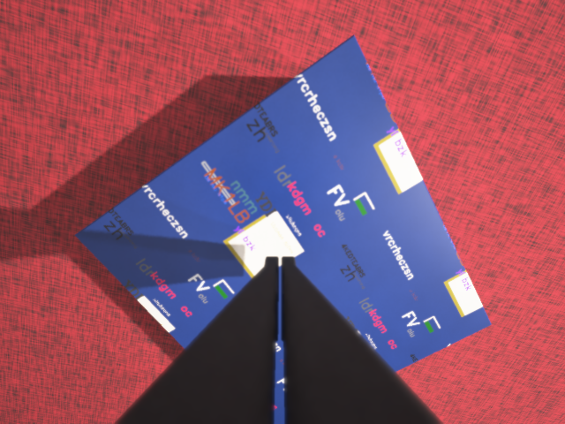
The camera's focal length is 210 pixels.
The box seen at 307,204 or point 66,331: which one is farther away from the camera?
That would be point 66,331.
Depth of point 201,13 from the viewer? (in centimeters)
That's 13.4 cm.
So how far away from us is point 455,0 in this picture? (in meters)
That's 0.135 m.
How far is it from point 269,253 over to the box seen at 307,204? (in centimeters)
Around 3.4 cm.
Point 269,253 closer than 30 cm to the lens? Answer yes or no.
Yes.
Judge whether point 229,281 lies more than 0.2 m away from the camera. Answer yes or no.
No.
